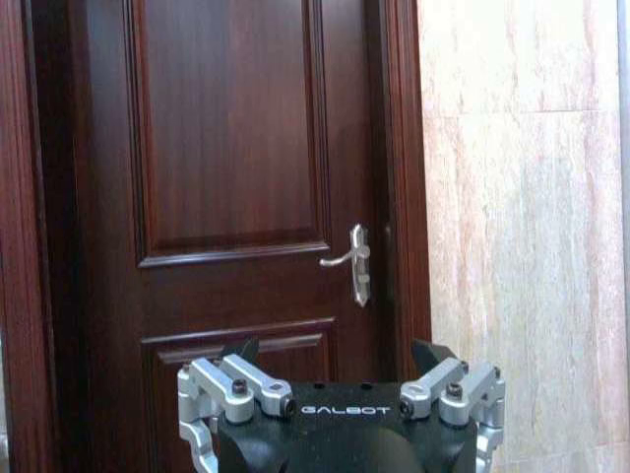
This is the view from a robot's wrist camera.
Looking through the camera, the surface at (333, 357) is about 818 mm away.
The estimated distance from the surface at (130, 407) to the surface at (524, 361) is 961 mm.
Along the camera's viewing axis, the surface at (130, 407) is 782 mm out.
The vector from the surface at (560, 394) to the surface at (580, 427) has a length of 78 mm.
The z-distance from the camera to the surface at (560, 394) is 789 mm.
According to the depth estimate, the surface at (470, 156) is 775 mm from the camera.
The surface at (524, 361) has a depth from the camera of 782 mm.
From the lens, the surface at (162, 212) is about 779 mm away.
